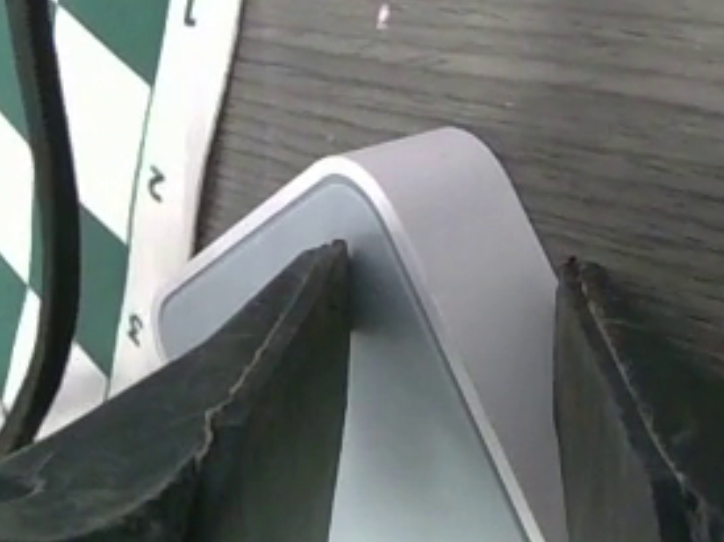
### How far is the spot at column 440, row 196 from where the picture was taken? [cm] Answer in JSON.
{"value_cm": 14.8}

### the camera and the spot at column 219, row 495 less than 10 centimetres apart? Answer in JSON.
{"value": true}

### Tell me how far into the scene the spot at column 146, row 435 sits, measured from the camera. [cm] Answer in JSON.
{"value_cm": 9.0}

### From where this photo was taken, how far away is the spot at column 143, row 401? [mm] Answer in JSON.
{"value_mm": 97}

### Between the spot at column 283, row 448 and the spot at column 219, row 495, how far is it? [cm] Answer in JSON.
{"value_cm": 2.5}

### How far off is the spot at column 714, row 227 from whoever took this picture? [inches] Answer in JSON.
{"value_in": 5.3}

